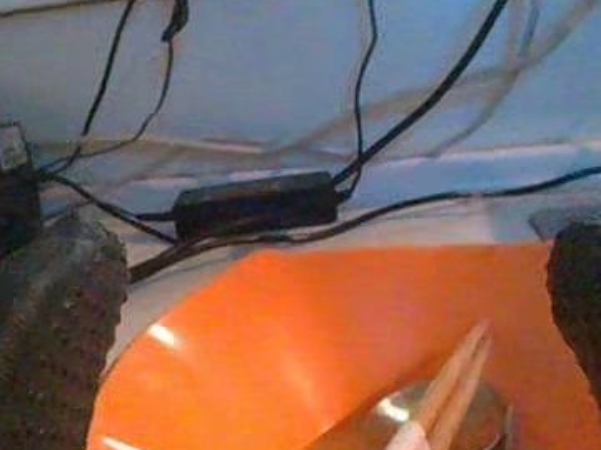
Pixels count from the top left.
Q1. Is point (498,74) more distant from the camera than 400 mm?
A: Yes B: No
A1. A

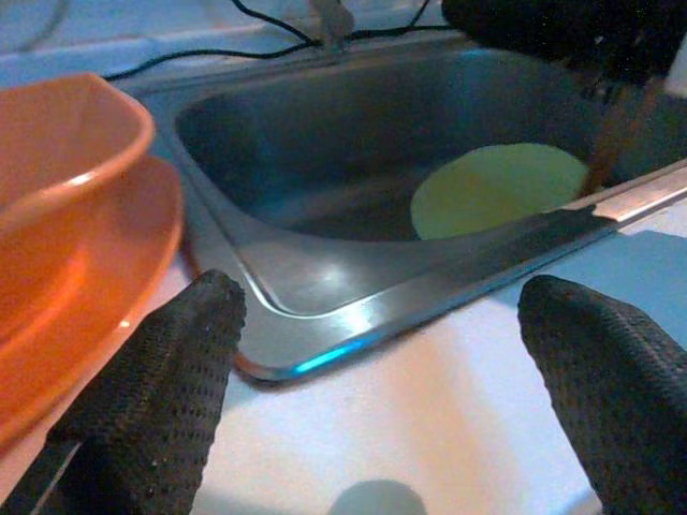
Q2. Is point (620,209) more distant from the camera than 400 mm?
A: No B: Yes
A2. A

